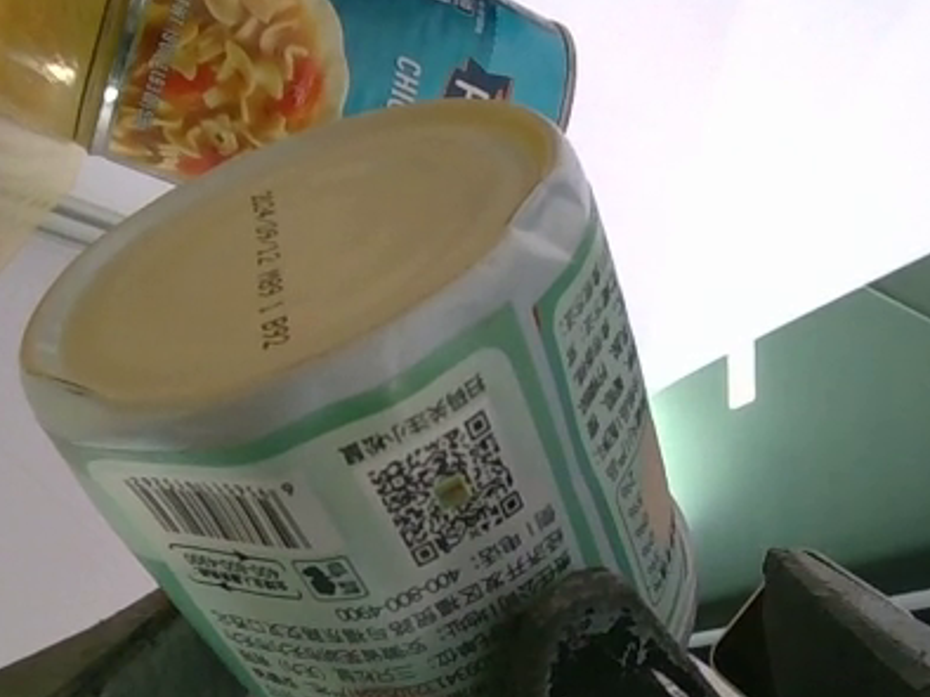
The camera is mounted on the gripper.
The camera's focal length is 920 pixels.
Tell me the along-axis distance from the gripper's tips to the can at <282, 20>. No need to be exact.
5 inches.

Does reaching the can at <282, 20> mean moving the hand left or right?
Left.

